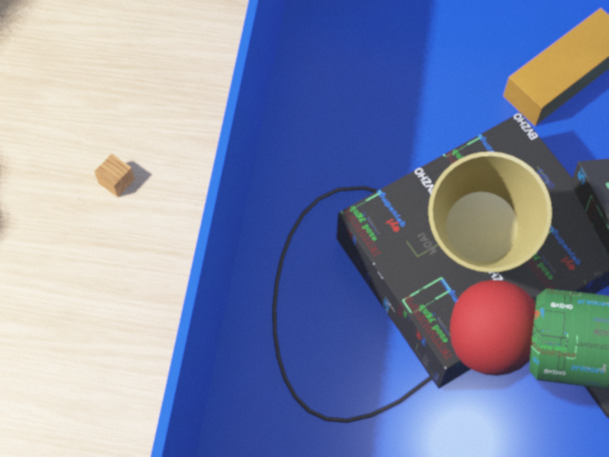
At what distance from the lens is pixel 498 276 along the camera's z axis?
0.90 metres

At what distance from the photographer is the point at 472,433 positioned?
90.3 cm

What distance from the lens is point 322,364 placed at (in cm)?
92.8

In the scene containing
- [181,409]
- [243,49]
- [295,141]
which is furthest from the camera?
[295,141]

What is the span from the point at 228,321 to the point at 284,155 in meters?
0.17

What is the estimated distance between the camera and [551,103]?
100.3 cm

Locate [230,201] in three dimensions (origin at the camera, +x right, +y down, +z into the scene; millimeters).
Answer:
(-59, -22, 887)

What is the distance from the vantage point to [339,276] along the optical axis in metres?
0.96

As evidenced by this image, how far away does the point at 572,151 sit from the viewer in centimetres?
101.2

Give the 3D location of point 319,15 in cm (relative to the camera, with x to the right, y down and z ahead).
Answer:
(1.4, -20.7, 107.6)

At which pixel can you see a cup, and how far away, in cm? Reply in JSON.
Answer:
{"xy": [490, 211], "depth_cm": 90.3}

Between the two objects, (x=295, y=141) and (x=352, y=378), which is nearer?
(x=352, y=378)

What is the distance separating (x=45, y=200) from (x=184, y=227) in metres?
0.13

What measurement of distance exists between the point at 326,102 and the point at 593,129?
0.812ft

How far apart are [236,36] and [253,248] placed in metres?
0.23

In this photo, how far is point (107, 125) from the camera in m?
1.03

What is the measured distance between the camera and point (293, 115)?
102.9 centimetres

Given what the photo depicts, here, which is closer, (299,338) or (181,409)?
(181,409)
